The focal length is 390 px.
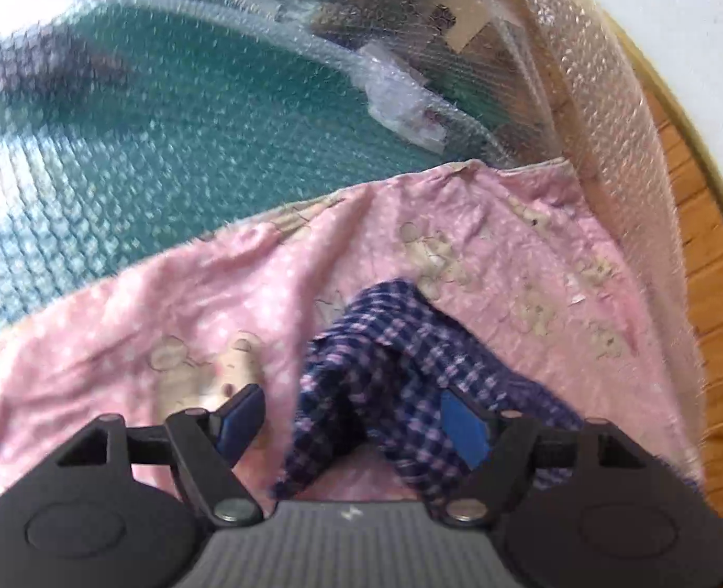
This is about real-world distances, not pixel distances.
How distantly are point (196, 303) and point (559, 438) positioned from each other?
0.14m

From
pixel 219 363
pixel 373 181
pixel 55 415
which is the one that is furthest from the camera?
pixel 373 181

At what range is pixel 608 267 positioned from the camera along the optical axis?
40.0 cm

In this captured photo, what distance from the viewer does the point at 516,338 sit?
0.27 m

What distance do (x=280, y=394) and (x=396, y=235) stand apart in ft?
0.41

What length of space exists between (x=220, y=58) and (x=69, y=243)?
17.2 centimetres

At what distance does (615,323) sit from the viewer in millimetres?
396

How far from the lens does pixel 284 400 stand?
159 mm

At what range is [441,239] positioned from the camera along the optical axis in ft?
0.87

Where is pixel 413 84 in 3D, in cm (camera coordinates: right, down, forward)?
(4.9, -19.4, 32.5)

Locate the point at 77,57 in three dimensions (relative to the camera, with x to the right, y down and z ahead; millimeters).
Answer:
(-175, -150, 162)

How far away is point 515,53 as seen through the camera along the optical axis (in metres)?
0.31

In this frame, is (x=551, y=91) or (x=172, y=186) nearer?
(x=172, y=186)

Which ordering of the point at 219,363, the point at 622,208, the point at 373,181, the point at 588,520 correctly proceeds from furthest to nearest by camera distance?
the point at 622,208 → the point at 373,181 → the point at 219,363 → the point at 588,520

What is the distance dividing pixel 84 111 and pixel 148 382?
0.15m

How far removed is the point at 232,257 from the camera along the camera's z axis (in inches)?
6.60

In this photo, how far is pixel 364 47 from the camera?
11.74 inches

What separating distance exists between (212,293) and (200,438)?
8.7cm

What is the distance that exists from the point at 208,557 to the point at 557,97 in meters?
0.42

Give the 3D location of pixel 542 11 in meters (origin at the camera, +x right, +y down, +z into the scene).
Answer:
(0.170, -0.264, 0.266)

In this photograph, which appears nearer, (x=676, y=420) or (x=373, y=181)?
(x=373, y=181)

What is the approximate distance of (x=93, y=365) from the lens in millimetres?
118

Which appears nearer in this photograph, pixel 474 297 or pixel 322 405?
pixel 322 405
